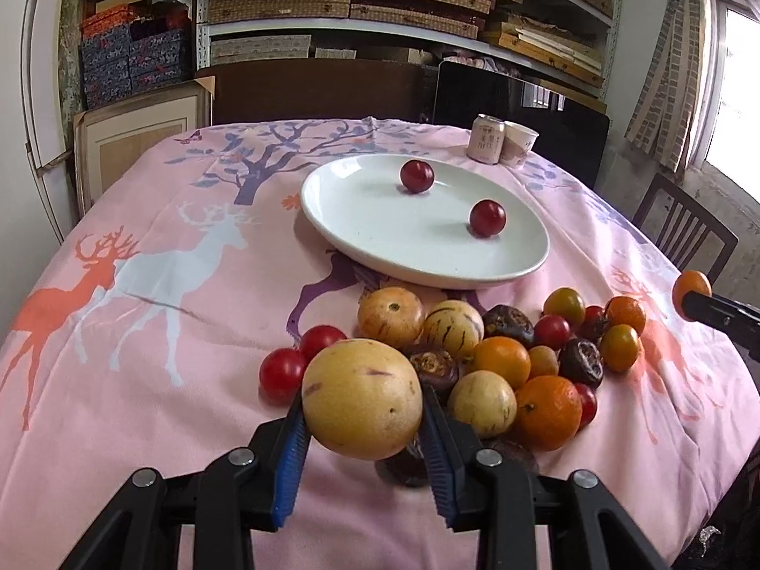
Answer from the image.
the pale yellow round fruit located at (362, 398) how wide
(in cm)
It measures about 4 cm.
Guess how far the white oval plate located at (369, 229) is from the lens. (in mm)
Roughly 311 mm.
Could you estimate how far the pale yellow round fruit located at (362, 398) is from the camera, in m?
Maybe 0.09 m.
